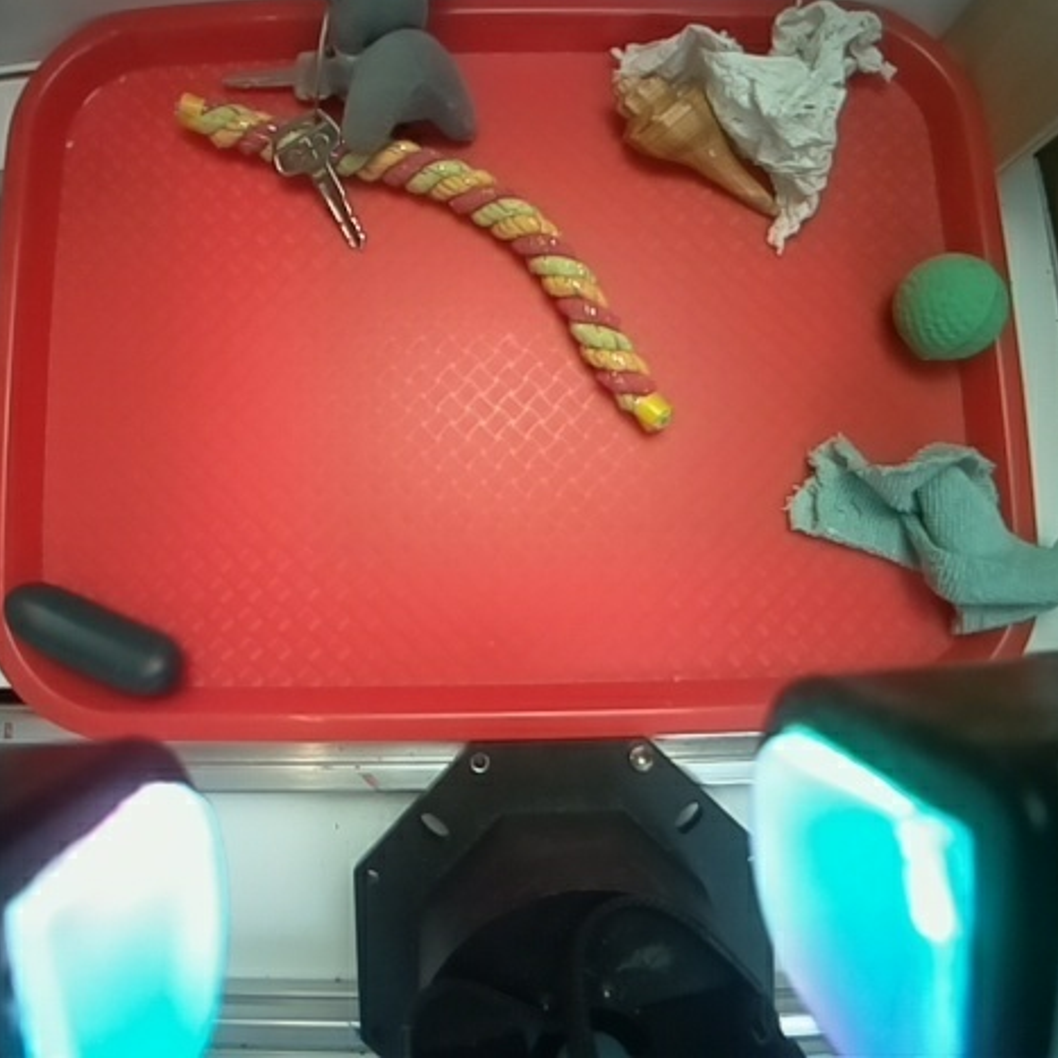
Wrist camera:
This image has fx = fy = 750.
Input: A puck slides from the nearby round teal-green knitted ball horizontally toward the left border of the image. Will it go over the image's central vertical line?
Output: yes
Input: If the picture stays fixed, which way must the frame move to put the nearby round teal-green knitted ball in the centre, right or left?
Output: right
